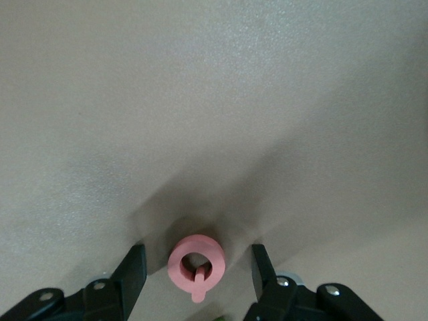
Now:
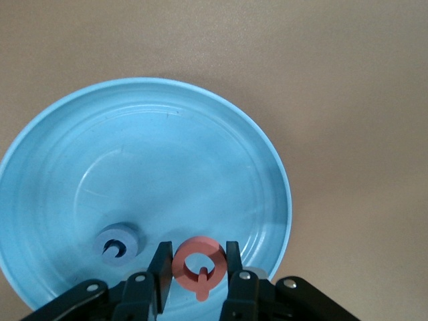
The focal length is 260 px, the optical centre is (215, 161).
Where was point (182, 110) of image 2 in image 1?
out of view
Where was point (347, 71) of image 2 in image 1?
out of view
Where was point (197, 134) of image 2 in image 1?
out of view
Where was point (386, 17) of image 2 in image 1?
out of view
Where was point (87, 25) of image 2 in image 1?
out of view
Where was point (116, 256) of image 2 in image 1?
out of view
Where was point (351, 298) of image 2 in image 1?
out of view
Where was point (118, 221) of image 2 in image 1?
out of view
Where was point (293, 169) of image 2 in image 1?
out of view
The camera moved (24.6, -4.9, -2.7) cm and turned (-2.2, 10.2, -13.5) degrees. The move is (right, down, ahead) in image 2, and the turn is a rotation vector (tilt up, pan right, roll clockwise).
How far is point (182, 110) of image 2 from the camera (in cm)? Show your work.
Same point in image 1: out of view, so can't triangulate
Depth ≈ 17.8 cm
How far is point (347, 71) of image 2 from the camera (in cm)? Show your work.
Same point in image 1: out of view, so can't triangulate
Depth ≈ 19.6 cm
